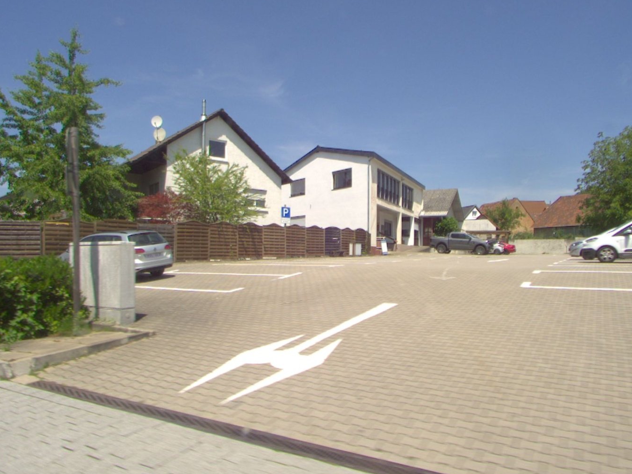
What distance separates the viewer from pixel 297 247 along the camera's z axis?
26882 millimetres

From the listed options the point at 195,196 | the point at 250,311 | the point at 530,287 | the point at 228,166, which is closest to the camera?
the point at 250,311

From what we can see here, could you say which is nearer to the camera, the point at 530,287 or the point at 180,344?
the point at 180,344

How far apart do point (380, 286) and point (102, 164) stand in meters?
20.3

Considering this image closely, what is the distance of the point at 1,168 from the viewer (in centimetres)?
2598

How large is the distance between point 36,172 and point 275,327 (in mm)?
20040

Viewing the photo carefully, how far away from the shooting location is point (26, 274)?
742cm

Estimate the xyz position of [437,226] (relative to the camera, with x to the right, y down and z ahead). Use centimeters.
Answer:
(1256, -105, 4789)

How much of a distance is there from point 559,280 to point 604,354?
5347mm

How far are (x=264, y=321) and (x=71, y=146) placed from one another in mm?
4073

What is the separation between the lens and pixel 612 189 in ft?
185

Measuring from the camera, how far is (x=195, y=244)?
21.2 m

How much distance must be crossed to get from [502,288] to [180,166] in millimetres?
17446

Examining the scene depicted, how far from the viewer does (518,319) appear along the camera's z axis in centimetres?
682

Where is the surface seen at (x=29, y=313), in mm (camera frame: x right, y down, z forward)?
(-4392, 1124, 7022)

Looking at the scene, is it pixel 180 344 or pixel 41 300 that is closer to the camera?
pixel 180 344

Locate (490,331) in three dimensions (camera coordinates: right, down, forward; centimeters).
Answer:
(237, 123, 624)

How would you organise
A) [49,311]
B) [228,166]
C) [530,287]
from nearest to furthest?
[49,311] < [530,287] < [228,166]

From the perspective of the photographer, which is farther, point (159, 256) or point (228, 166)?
point (228, 166)

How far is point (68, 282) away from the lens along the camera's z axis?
7856 mm

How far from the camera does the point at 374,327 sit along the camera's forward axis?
22.4 ft

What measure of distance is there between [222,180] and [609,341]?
2006 centimetres

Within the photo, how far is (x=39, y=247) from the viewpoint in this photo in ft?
52.8
